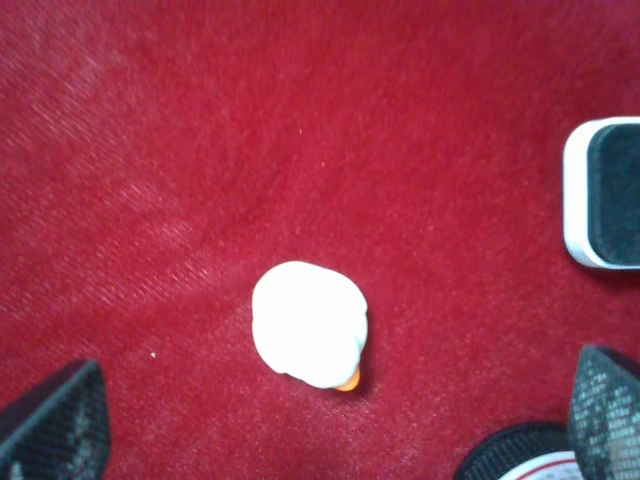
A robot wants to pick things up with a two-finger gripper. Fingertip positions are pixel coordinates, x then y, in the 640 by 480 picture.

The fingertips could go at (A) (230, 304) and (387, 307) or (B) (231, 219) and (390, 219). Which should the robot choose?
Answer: A

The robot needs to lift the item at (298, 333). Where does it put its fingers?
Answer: [[227, 315], [391, 314]]

